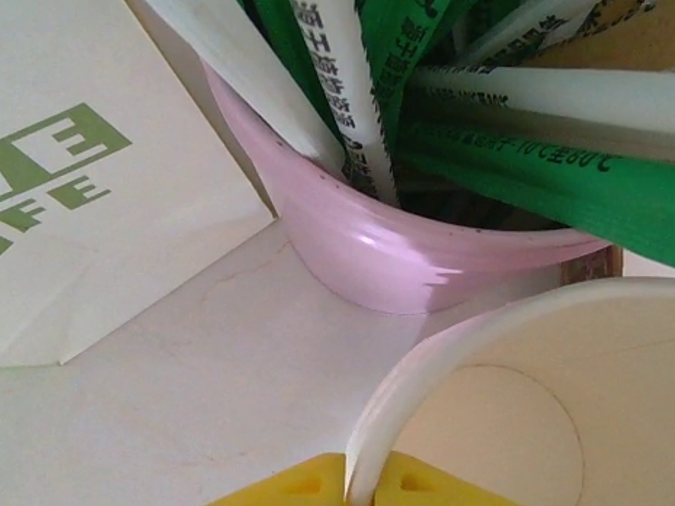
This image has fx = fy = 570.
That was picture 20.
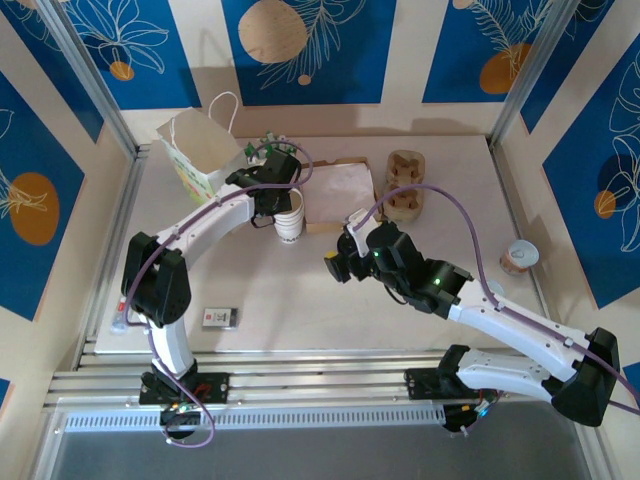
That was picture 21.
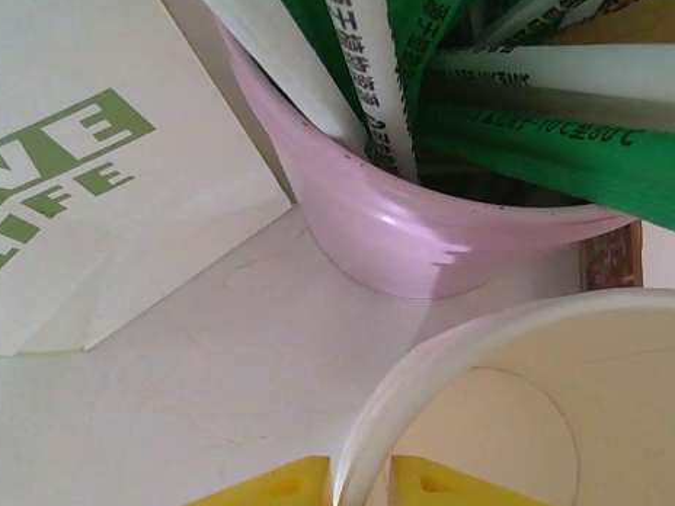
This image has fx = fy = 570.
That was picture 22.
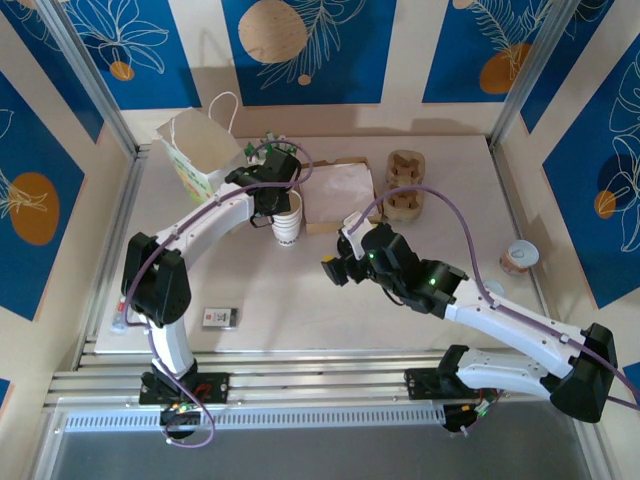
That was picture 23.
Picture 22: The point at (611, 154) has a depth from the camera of 79 mm.
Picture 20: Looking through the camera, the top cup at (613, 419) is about 125 mm away.
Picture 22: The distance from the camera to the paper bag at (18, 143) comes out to 112 mm.
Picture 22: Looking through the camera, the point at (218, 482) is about 232 mm away.
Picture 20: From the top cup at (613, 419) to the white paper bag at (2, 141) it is 138 mm.
